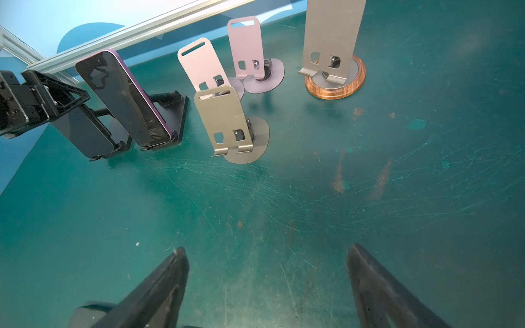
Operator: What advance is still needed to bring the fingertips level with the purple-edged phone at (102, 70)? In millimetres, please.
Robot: About 223 millimetres
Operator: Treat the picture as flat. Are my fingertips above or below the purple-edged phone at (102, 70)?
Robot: Below
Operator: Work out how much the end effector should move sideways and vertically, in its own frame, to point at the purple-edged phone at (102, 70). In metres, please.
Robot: Left: 0.227 metres, up: 0.066 metres
